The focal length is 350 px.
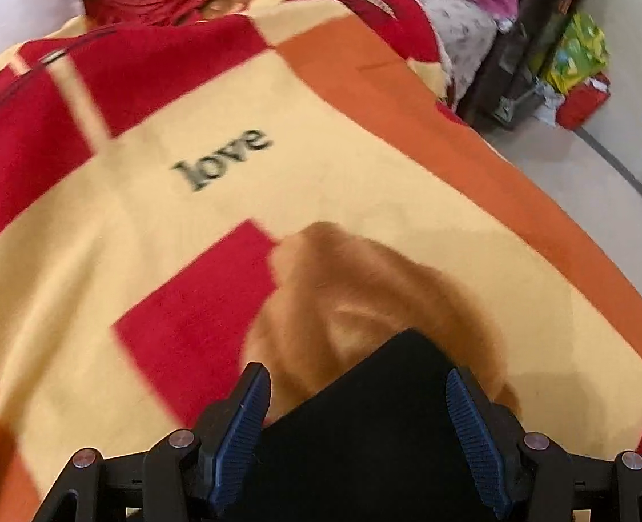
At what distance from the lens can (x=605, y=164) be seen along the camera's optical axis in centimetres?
121.7

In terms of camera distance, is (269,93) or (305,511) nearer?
(305,511)

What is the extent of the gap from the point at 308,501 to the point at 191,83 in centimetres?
23.4

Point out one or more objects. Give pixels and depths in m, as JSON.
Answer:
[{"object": "blanket", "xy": [75, 280], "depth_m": 0.145}, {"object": "black pants", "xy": [378, 486], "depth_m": 0.108}]

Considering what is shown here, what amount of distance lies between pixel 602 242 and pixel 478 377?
4.179 feet

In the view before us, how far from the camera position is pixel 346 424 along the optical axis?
11.9 centimetres

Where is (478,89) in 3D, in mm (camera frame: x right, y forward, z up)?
(424, 826, 490)

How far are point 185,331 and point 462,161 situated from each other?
0.18m

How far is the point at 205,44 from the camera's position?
0.20m

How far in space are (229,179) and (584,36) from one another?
1.63 m

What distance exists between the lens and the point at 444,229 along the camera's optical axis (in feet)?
0.57

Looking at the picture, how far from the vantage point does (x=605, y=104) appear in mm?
1124

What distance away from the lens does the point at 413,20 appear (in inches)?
15.01

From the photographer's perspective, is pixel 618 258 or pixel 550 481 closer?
pixel 550 481

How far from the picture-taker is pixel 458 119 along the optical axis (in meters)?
0.24

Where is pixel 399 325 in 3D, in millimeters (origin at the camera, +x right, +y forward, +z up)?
(34, 149, -28)

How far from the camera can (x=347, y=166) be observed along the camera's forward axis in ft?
0.63
